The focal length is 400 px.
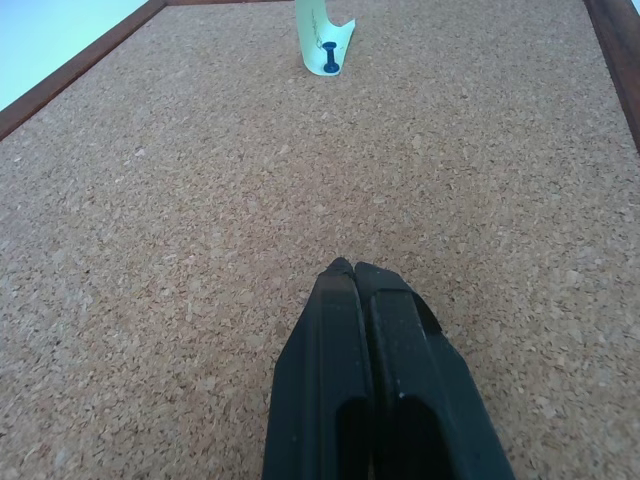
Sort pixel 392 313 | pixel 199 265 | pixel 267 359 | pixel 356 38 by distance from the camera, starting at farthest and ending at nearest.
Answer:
pixel 356 38
pixel 199 265
pixel 267 359
pixel 392 313

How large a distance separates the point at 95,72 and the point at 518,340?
24.4cm

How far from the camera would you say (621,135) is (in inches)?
5.22

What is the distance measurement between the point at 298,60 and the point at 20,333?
0.533 ft

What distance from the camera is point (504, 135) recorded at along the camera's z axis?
0.140 m

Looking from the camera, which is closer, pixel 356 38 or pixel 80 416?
pixel 80 416

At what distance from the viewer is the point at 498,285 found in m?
0.102

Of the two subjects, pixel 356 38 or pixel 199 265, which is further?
pixel 356 38

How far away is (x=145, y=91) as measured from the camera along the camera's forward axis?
19.5 cm

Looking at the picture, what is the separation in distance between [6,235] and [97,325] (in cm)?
6.3

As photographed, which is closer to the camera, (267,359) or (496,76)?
(267,359)

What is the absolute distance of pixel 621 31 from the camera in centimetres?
17.3

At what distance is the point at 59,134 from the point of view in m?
0.178

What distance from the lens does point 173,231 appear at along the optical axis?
0.129 meters

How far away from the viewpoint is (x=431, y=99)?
0.522 ft

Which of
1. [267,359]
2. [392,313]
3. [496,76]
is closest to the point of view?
[392,313]

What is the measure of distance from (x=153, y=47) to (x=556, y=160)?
0.221 meters

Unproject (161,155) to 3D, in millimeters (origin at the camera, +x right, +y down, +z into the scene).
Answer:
(-64, -35, 157)

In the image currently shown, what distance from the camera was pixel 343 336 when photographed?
67 mm

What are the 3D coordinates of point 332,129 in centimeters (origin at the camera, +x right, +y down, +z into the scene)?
(0.5, -4.4, 15.4)

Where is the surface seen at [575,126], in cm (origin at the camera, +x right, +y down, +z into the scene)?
(9.0, -4.1, 13.8)

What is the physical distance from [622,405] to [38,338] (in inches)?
5.67
